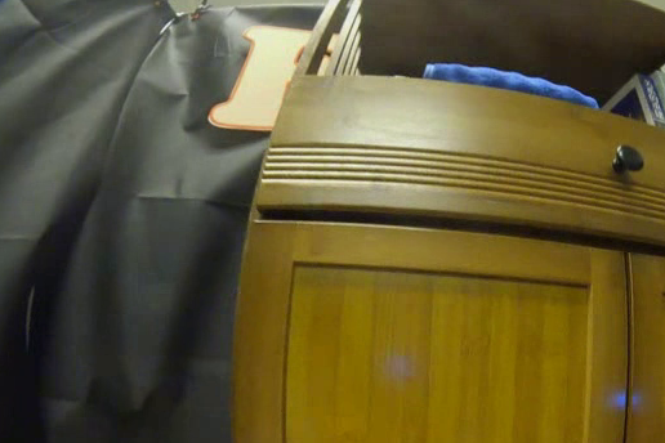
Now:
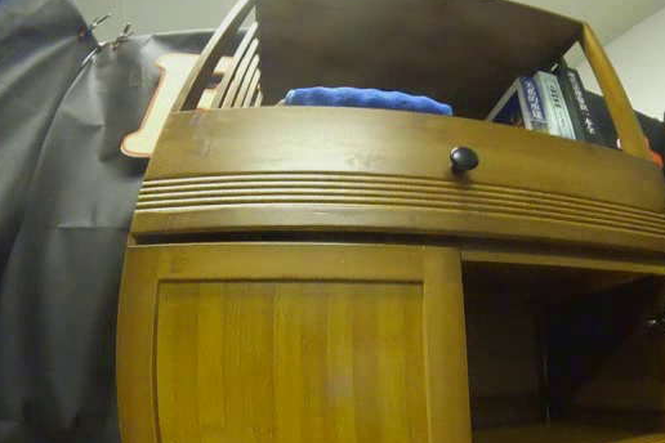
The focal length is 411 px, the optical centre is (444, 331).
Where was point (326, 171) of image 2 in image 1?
[482, 155]
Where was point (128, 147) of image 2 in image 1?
[217, 118]
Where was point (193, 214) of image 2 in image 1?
[335, 189]
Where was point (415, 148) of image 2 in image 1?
[572, 140]
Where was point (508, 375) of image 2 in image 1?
hidden
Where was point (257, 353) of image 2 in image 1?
[411, 353]
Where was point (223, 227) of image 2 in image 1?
[370, 207]
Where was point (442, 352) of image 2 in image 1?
[604, 361]
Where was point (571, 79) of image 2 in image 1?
out of view
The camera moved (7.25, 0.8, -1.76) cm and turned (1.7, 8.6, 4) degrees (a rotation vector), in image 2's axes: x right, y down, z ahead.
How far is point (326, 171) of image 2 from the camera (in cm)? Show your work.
Match in image 1: (482, 155)
Lens distortion: too large to triangulate
Estimated depth: about 29.3 cm
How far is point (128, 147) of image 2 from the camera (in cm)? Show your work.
Match in image 1: (217, 118)
Lens distortion: too large to triangulate
Estimated depth: about 49.7 cm
